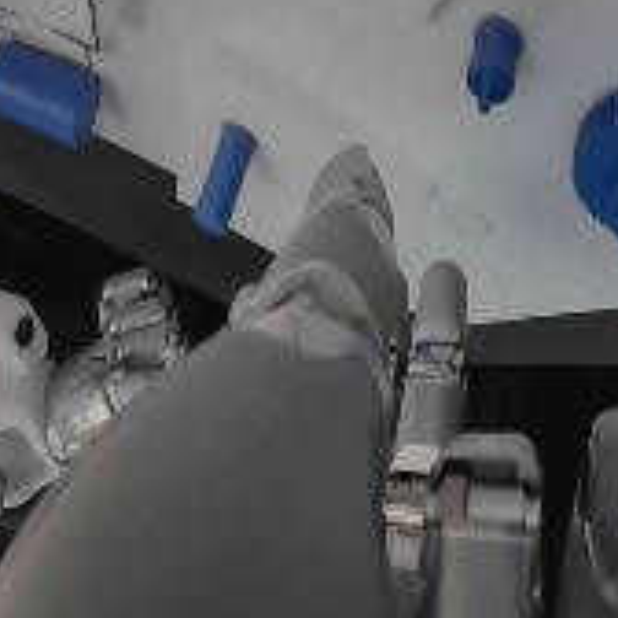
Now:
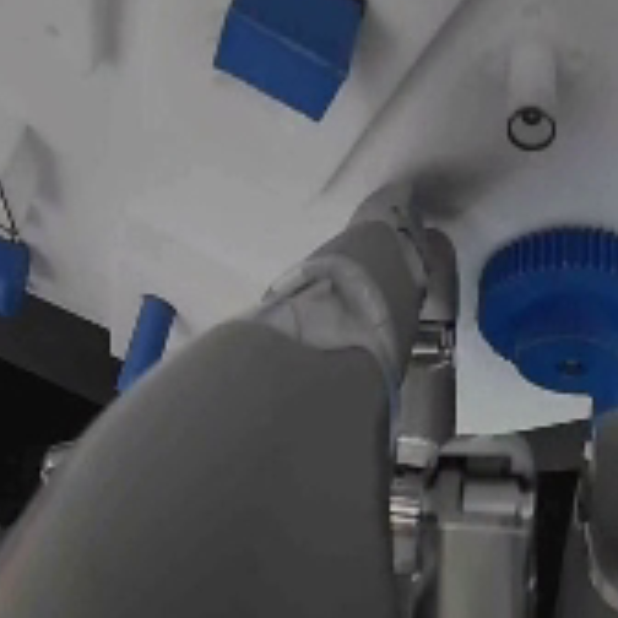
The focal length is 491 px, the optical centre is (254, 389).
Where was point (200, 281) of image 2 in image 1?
[287, 111]
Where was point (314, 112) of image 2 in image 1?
out of view
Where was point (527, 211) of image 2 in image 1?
out of view
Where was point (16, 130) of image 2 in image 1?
out of view
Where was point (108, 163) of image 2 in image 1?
out of view
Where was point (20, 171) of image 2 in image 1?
out of view
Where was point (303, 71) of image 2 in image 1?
out of view
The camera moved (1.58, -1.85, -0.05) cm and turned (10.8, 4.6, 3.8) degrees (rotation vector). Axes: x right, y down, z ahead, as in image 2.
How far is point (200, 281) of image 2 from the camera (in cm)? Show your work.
Match in image 1: (287, 111)
Lens distortion: too large to triangulate
Depth ≈ 19.3 cm
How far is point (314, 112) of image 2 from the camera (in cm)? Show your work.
Match in image 1: out of view, so can't triangulate
Depth ≈ 8.1 cm
